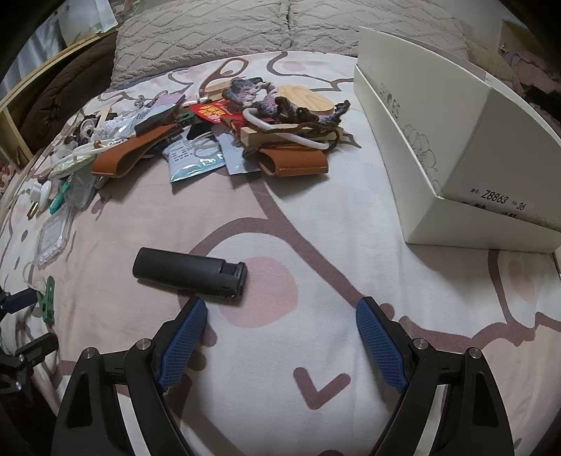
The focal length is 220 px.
So how far away from us is the brown leather pouch at <285, 160> in this picture?
14.1 cm
Can u tell how long the brown leather pouch at <285, 160> is
5.1 cm
